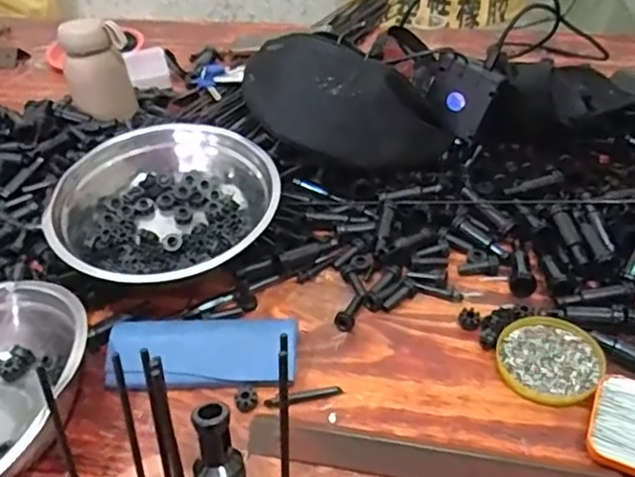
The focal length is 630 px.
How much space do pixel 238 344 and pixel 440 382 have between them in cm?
17.8

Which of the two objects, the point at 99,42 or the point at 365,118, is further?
the point at 99,42

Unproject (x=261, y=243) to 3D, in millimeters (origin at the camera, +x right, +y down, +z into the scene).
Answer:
(-58, 5, 656)

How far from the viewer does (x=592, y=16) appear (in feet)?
5.274

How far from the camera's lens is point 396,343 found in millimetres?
559

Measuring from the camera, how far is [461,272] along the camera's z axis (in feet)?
2.033

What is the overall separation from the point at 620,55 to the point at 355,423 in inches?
29.43

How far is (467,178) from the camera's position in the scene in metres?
0.712

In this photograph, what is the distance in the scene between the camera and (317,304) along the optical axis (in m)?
0.603

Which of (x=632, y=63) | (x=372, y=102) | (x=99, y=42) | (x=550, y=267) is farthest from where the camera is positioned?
(x=632, y=63)

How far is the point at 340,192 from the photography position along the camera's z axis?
0.723m

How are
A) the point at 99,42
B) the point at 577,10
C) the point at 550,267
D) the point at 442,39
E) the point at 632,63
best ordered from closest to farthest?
1. the point at 550,267
2. the point at 99,42
3. the point at 632,63
4. the point at 442,39
5. the point at 577,10

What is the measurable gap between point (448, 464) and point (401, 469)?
35 mm

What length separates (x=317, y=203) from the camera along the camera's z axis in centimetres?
69.0

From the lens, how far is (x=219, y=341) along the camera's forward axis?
0.558 m

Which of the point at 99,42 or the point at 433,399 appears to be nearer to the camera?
the point at 433,399

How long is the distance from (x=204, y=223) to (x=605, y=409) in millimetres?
410

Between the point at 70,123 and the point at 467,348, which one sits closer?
the point at 467,348

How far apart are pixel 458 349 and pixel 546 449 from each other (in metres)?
0.110

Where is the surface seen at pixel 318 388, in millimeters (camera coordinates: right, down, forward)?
(1, 126, 527)

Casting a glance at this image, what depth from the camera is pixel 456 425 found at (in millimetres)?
492

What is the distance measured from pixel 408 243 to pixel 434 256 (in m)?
0.032

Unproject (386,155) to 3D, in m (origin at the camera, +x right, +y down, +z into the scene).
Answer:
(0.075, -0.091, 0.688)
